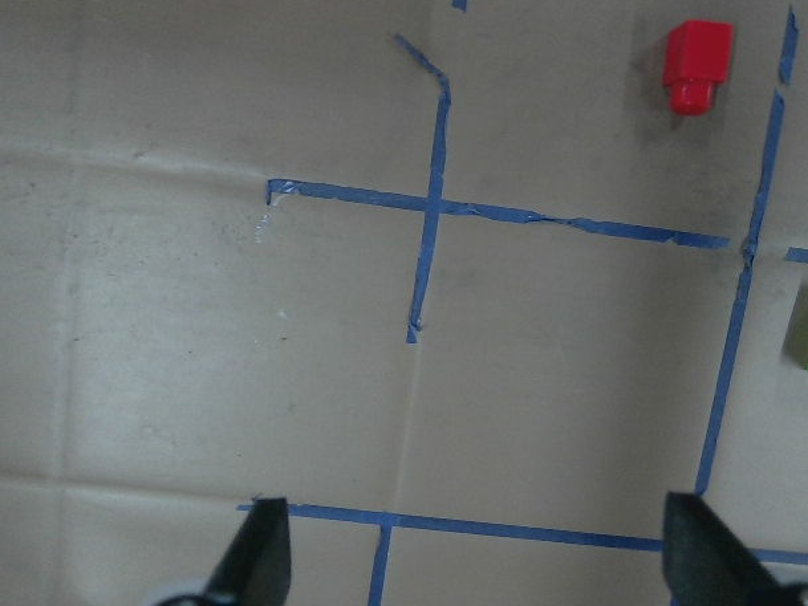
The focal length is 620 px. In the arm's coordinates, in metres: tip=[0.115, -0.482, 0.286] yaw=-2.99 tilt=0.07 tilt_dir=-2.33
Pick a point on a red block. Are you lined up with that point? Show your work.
Red block: pixel (699, 43)
Spot straight below the gripper: (424, 338)
Gap right in the picture ≈ 0.182 m
Gap up in the picture ≈ 0.198 m
Picture right, in the arm's axes = (cos(yaw), sin(yaw)) = (cos(-2.99), sin(-2.99)) = (-0.989, -0.151)
Picture up, in the arm's axes = (-sin(yaw), cos(yaw)) = (0.151, -0.989)
Move = gap right × picture right + gap up × picture up = 0.182 × (-0.989, -0.151) + 0.198 × (0.151, -0.989) = (-0.150, -0.223) m
New position = tip + move = (0.115, -0.482) + (-0.150, -0.223) = (-0.035, -0.705) m
Length of the move = √((-0.150)² + (-0.223)²) = 0.269 m
Lined up (within 0.02 m)? 0.269 ≥ 0.02, so no
